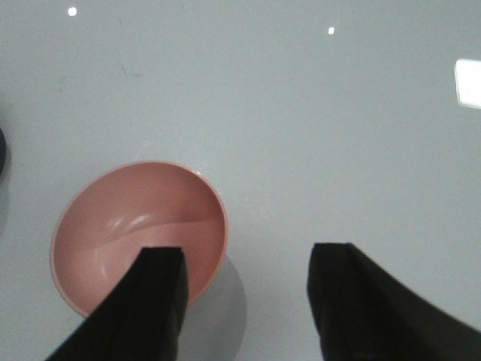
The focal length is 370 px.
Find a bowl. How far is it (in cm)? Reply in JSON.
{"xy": [149, 203], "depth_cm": 33.2}
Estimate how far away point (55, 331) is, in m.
0.30
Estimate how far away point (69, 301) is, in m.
0.26
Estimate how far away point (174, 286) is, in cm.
9.0
